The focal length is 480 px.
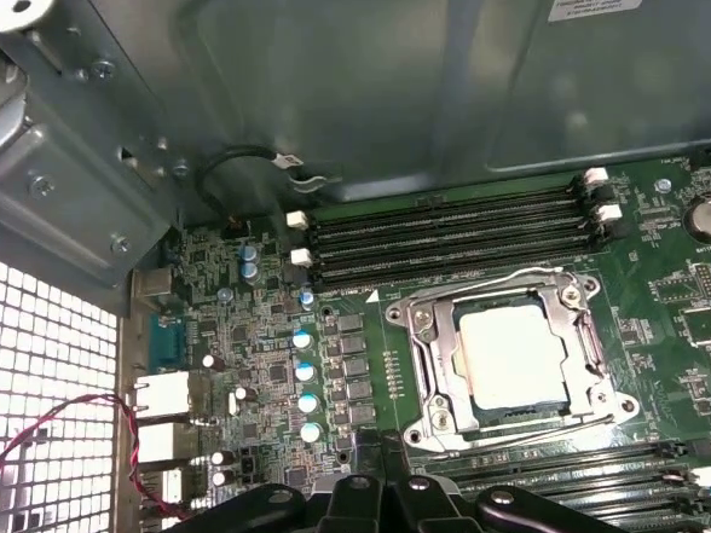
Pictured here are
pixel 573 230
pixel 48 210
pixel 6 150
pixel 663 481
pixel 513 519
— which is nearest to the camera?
pixel 513 519

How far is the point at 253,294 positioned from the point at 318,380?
0.054m

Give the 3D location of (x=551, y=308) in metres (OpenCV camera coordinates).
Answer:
(0.090, 0.019, 0.219)

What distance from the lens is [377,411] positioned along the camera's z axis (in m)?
0.215

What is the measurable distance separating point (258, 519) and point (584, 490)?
15.6cm

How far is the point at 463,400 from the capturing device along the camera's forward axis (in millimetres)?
208

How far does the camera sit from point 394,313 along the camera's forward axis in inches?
9.04

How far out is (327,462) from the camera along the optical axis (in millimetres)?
209

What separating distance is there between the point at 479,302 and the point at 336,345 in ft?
0.230

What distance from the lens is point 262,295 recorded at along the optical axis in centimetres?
23.7

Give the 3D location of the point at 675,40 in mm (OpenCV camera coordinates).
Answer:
(116, -82, 172)

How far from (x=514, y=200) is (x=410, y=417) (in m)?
0.119

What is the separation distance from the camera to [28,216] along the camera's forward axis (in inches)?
5.51

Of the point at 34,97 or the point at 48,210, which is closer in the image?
the point at 34,97

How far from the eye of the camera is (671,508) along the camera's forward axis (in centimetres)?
19.0

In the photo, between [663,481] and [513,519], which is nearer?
[513,519]

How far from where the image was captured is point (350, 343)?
8.66 inches
